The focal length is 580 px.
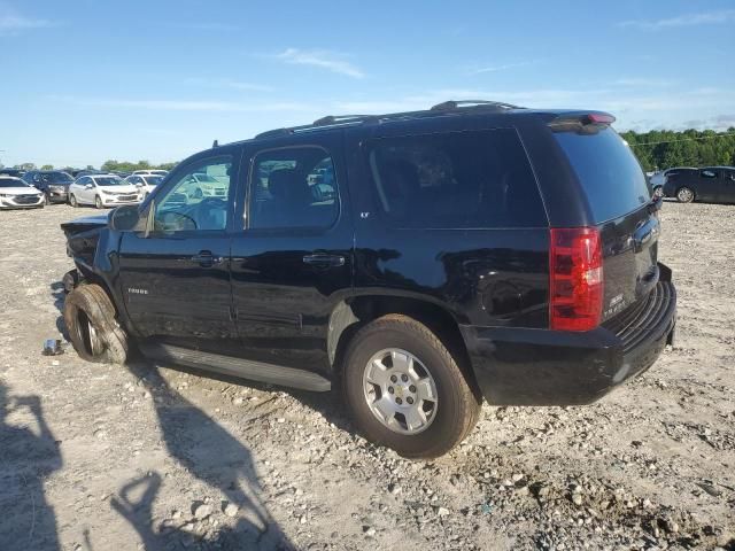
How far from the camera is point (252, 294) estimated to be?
393cm

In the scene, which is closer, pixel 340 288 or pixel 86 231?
pixel 340 288

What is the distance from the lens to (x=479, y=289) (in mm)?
3039

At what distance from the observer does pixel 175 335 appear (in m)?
4.60

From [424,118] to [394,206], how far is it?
1.79ft

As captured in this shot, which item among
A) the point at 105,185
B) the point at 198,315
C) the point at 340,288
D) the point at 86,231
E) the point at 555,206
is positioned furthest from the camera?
the point at 105,185

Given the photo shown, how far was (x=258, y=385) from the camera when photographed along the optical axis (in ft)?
15.5

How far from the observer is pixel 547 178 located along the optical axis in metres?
2.94

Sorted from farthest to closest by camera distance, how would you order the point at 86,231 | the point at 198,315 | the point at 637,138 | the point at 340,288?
the point at 637,138 → the point at 86,231 → the point at 198,315 → the point at 340,288

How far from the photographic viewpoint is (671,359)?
4.89 metres

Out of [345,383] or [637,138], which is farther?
[637,138]

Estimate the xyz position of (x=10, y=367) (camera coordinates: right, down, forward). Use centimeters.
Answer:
(-325, 84, 532)

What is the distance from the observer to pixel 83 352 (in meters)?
5.42

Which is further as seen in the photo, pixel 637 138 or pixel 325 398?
pixel 637 138

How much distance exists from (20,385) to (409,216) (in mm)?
3731

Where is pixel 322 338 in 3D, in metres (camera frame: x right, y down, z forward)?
(-0.29, 0.40, 3.71)

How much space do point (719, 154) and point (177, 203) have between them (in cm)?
4739

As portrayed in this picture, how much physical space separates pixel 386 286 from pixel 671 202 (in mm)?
23633

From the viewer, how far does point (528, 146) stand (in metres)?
3.03

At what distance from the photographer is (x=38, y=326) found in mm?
6750

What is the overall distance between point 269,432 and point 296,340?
0.65 m

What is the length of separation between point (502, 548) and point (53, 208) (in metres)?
29.3

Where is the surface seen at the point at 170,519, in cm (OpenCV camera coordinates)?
(-100, 124, 296)
